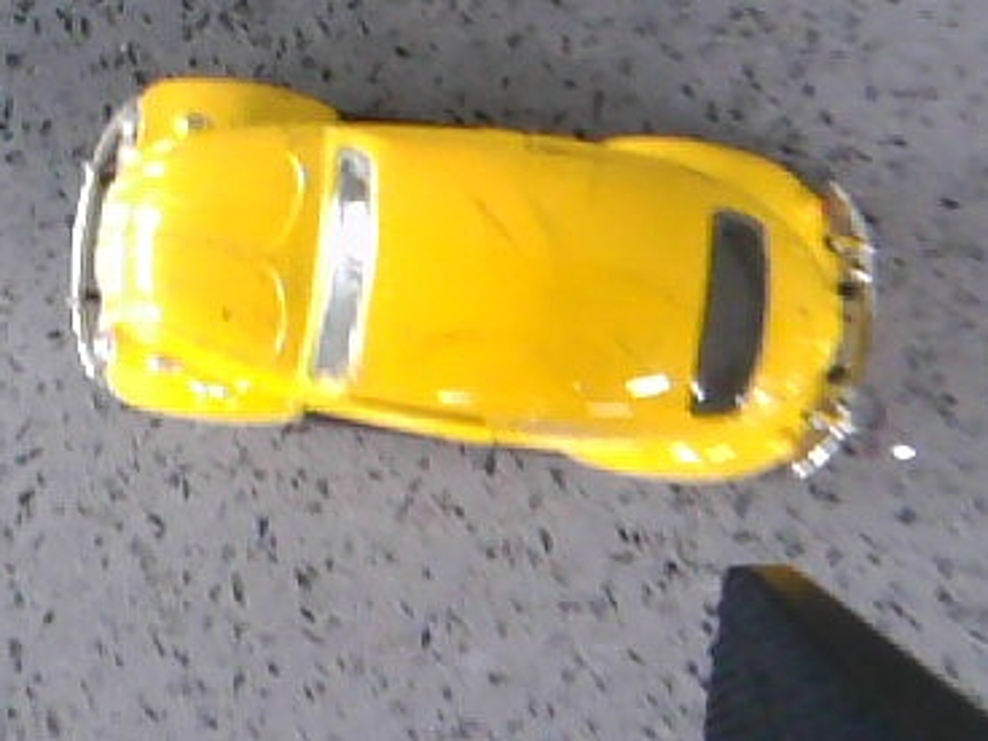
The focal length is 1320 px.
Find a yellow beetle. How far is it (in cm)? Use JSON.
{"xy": [629, 304], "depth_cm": 16.6}
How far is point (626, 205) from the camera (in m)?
0.166
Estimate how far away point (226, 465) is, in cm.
20.4
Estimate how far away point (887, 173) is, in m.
0.199
